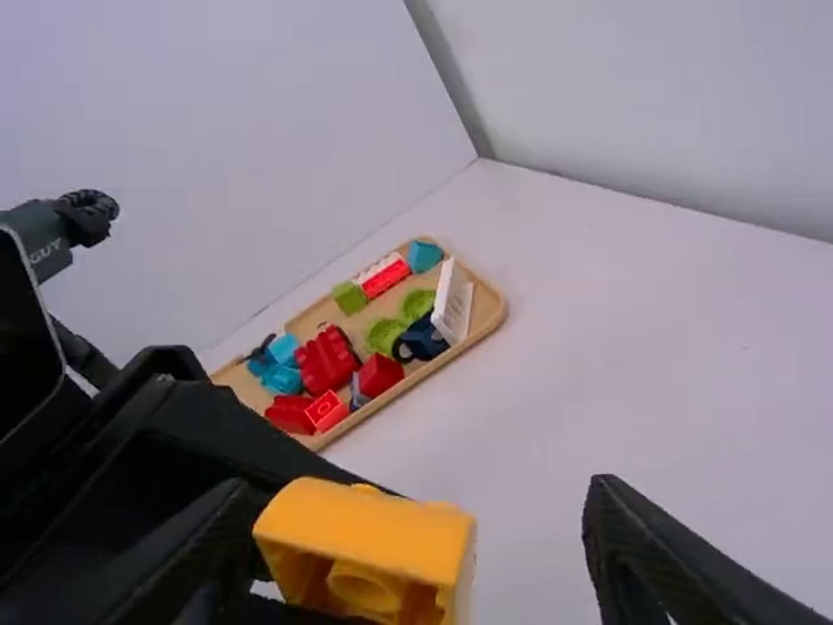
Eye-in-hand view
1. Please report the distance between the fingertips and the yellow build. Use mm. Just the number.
24
